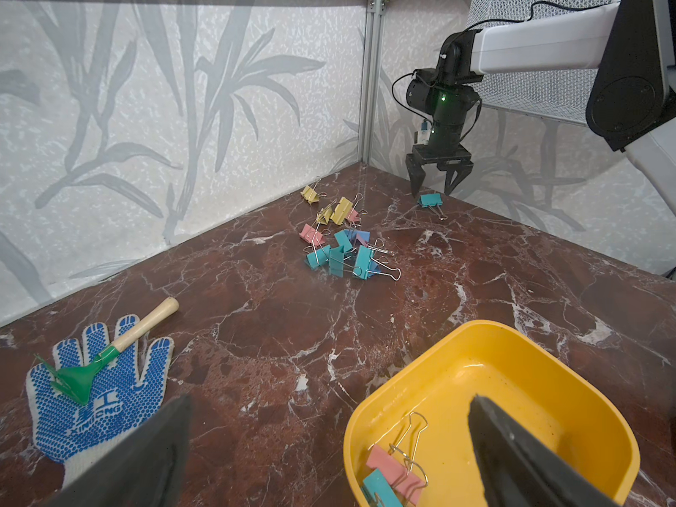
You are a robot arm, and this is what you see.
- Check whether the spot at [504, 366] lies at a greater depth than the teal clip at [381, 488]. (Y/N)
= Y.
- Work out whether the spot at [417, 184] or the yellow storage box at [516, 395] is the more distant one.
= spot at [417, 184]
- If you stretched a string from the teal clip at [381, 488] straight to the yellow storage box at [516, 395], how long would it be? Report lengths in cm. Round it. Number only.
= 20
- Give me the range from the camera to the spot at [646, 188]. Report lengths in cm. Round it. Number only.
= 54
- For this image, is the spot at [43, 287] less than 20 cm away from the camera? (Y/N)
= N.
